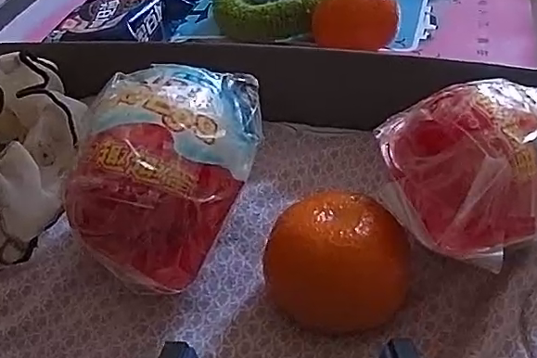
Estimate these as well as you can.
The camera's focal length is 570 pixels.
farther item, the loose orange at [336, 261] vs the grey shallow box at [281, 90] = grey shallow box
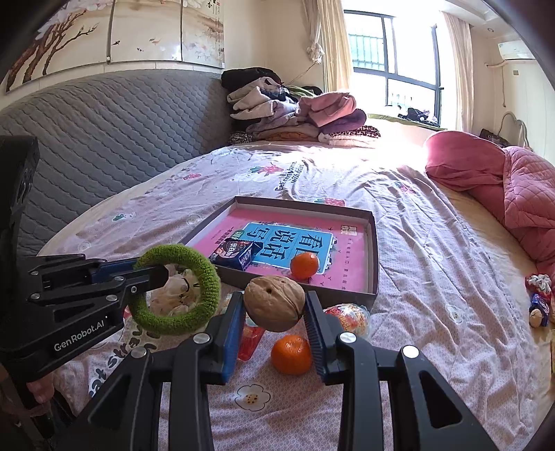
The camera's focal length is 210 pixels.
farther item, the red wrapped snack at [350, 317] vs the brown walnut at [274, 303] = red wrapped snack
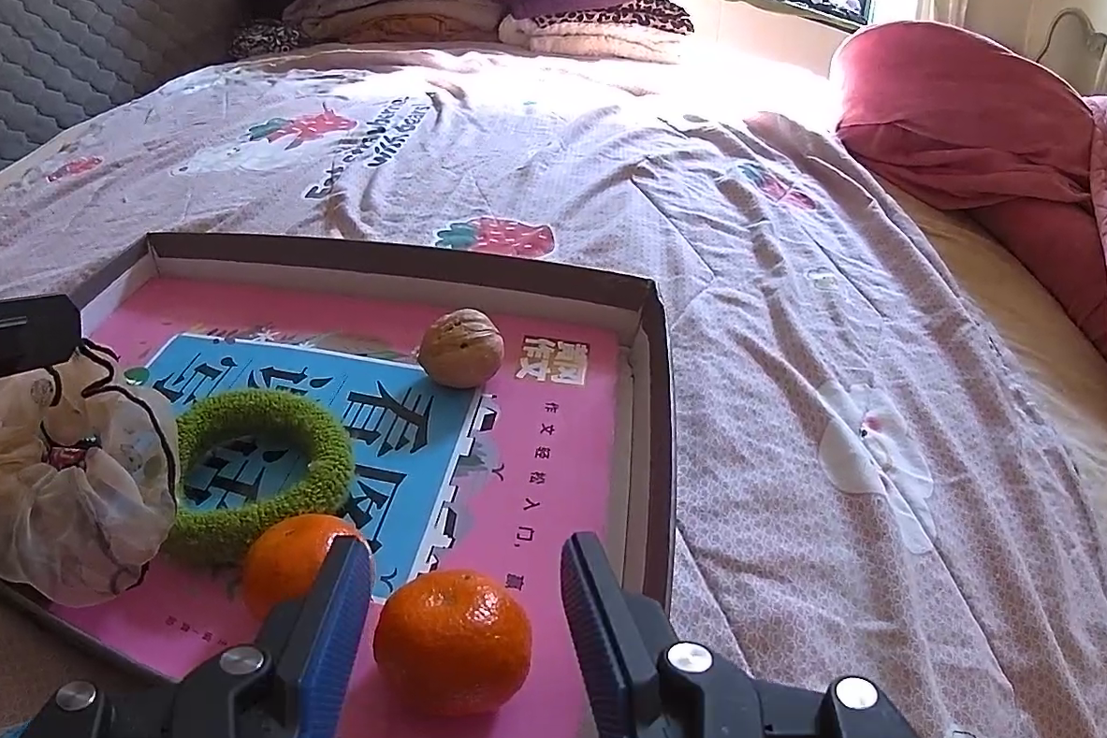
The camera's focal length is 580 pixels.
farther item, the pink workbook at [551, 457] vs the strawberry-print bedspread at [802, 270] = strawberry-print bedspread
